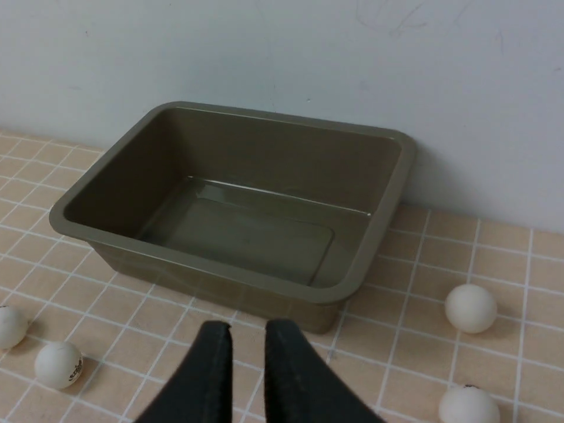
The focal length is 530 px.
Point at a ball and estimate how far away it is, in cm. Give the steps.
Pixel: (469, 301)
Edges: (471, 284), (471, 333)
Size in the image = 333 − 284 = 49 px
Real size ≈ 4.0 cm
Depth = focal length × real size ÷ size in the image = 530 × 4.0 ÷ 49 = 43.3 cm
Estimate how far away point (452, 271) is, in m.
0.508
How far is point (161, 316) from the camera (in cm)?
51.7
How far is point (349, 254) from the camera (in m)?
0.541
